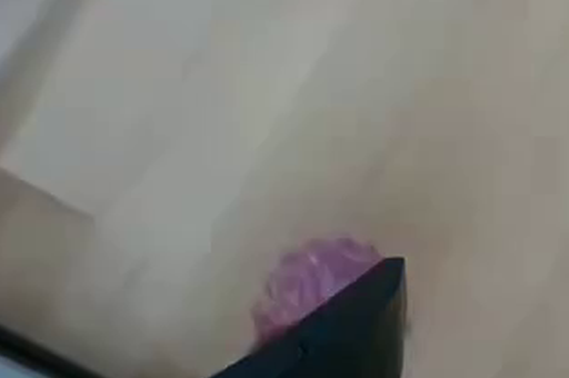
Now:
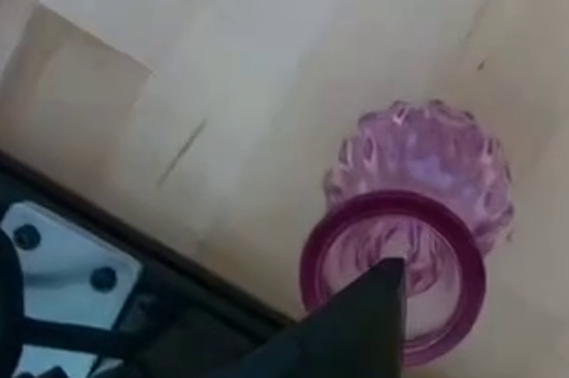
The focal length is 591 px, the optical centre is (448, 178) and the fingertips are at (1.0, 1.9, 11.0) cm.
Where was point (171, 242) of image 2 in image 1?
[111, 374]
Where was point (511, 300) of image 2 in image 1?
out of view
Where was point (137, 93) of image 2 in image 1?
[82, 243]
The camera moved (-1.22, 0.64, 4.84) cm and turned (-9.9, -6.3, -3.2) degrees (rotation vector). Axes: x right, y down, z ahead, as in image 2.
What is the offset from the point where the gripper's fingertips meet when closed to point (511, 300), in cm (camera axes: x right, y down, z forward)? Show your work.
In image 1: out of view, so can't triangulate
Depth by eye ~ 24.3 cm
Right of the camera = (x - centre x) * depth / focal length = (511 - 448) * 24.3 / 591 = 2.6 cm
Down from the camera = (y - centre y) * depth / focal length = (300 - 178) * 24.3 / 591 = 5.0 cm
Offset = (right, down, depth) - fingertips = (2.6, 5.0, 24.3) - (1.0, 1.9, 11.0) = (1.6, 3.1, 13.3) cm
Between the fingers? no
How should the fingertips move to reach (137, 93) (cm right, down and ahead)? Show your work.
In image 1: (82, 243)
Lens distortion: small
Without the rotation = (82, 243) rotated by (9.9, 6.3, 3.2) degrees = (167, 122)
Parallax in x = 167 - 137 = 30 px
Pixels from centre = 167 - 448 = -281 px
Depth = (focal length * move right - pixels from centre * move ahead) / parallax = (591 * (-1.22) - (-281) * 4.84) / 30 = (-721.02 - (-1360.04)) / 30 = 639.02 / 30 = 21.3 cm
Right of the camera = (x - centre x) * depth / focal length = (137 - 448) * 21.3 / 591 = -11.2 cm
Down from the camera = (y - centre y) * depth / focal length = (93 - 178) * 21.3 / 591 = -3.1 cm
Offset = (right, down, depth) - fingertips = (-11.2, -3.1, 21.3) - (1.0, 1.9, 11.0) = (-12.2, -5.0, 10.3) cm
Between the fingers? no
